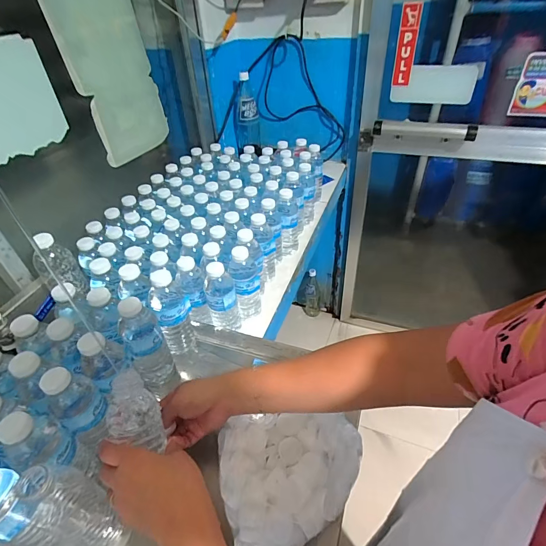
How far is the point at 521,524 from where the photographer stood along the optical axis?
6.87 inches

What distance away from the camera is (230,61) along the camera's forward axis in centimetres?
114.4

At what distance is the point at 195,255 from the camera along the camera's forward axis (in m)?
0.68

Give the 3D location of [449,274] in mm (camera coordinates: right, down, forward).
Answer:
(1106, 10, 2106)

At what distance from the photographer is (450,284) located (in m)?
2.06

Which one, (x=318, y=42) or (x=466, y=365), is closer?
(x=466, y=365)

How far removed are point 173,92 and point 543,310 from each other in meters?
1.21

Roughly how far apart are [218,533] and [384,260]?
2.11 metres

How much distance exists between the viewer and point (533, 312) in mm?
262

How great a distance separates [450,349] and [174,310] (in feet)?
1.33

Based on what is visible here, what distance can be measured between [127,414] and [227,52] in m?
1.15

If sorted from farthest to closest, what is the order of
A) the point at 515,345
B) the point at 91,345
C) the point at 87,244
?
the point at 87,244 > the point at 91,345 > the point at 515,345

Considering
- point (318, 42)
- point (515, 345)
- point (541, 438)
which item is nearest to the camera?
point (541, 438)

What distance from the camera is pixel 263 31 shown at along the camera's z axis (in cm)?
117.2

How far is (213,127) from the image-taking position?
1.18m

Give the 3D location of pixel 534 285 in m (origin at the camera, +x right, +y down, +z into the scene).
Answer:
(1.506, 0.072, 1.936)

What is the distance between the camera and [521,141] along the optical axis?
1.00 metres

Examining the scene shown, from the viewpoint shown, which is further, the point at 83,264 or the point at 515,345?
the point at 83,264

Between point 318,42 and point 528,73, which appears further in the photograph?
point 318,42

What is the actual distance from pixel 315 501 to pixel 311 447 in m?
0.06

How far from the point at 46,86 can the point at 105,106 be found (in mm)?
125

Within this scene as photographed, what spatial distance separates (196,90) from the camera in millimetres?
1098

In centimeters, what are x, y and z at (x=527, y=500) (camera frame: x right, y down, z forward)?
(13.6, 12.2, 18.0)
